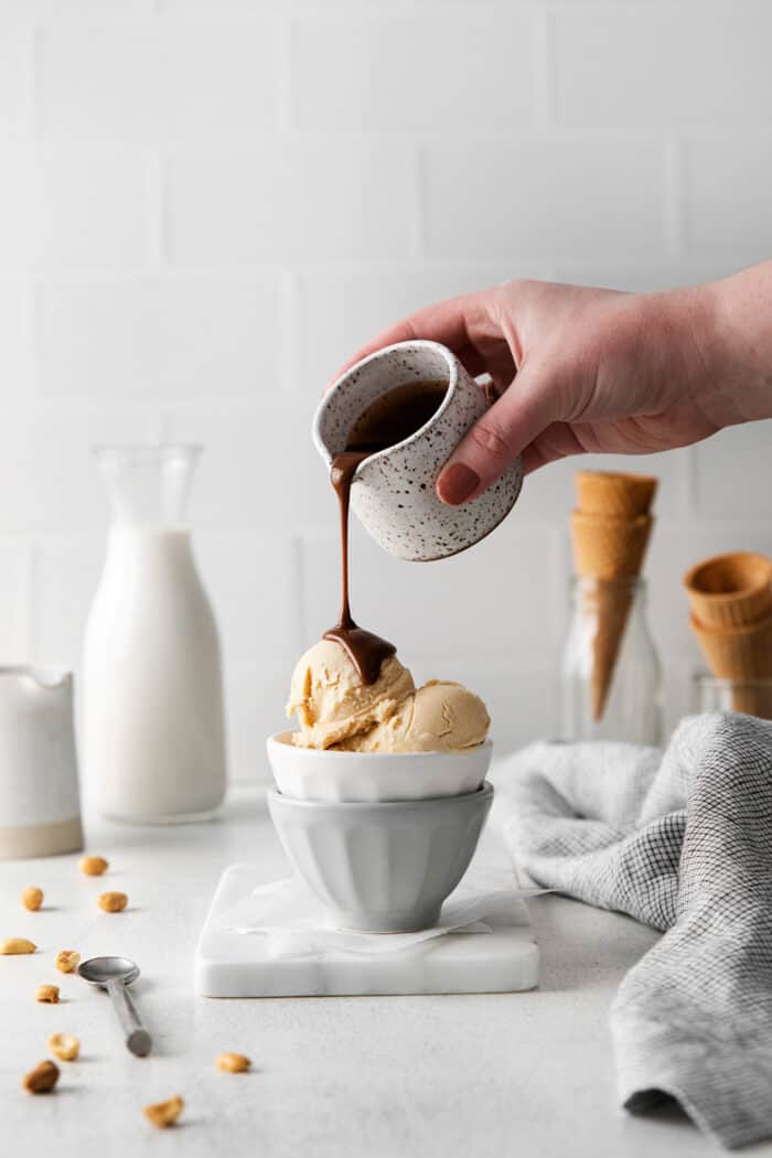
Q: Okay, and how long is the light brown waffle cone at (613, 599), in m?
A: 0.12 m
Q: how long is the glass jar at (610, 665)
Measure in m.
A: 0.10 m
Q: The glass milk bottle at (150, 651) length, in m?
A: 0.21 m
